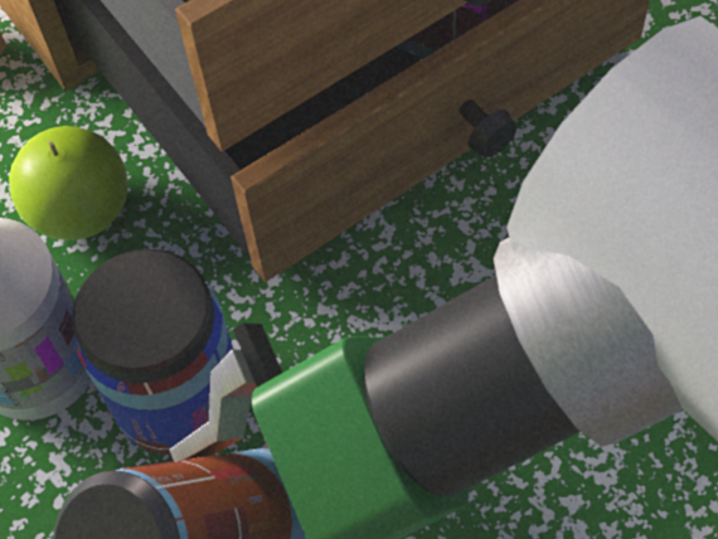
Prompt: Depth of the can at (176,533) from the viewer, in cm? Format: JSON
Response: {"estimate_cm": 42.6}

Prompt: How far from the camera would you say the point at (514,248) is, in cm? Format: JSON
Response: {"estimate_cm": 41.8}

Prompt: Roughly how far is the point at (334,176) from the can at (176,533) in the actual scene, in cm? Format: JSON
Response: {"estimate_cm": 25.5}

Prompt: what is distance of the point at (491,53) to the camera
I need it in cm. Format: JSON
Response: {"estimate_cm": 64.3}

Prompt: Estimate how far the point at (102,345) lies from the point at (514,248) in the physical scene. I need it in cm. Format: JSON
Response: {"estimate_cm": 22.4}

Prompt: I'd like to know the distance between the point at (491,53) and the point at (712,359). I need it in cm. Format: JSON
Response: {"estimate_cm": 30.9}

Prompt: Is the point at (334,176) less than 99 cm from the camera? Format: JSON
Response: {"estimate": true}

